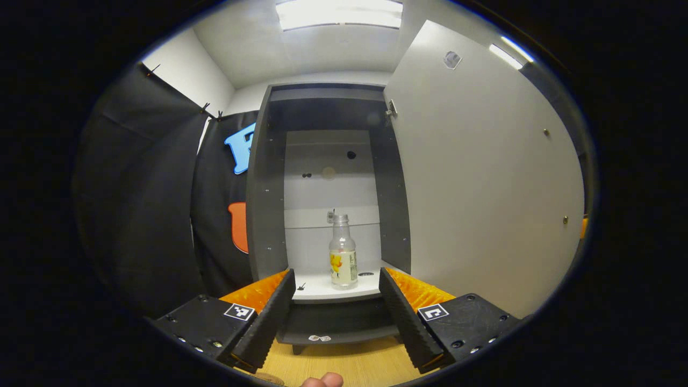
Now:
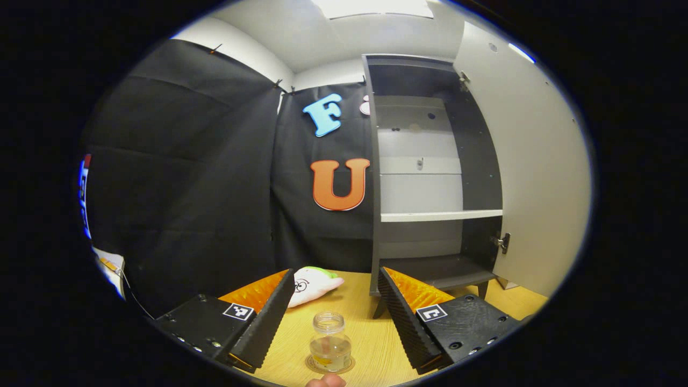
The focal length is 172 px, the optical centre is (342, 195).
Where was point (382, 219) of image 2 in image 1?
hidden
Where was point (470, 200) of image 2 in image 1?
[387, 254]
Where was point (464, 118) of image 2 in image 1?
[387, 162]
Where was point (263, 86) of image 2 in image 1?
[187, 113]
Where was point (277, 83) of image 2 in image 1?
[204, 107]
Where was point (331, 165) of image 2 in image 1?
[244, 208]
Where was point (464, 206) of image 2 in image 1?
[382, 259]
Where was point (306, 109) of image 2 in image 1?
[228, 141]
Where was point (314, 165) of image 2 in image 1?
[231, 207]
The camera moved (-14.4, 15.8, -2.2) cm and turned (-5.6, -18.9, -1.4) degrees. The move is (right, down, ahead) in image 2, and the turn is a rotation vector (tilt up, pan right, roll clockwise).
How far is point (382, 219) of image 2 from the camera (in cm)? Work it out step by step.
In image 1: hidden, so can't triangulate
Estimated depth ≈ 33.9 cm
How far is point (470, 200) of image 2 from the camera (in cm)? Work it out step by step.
In image 1: (387, 254)
Lens distortion: too large to triangulate
Estimated depth ≈ 48.7 cm
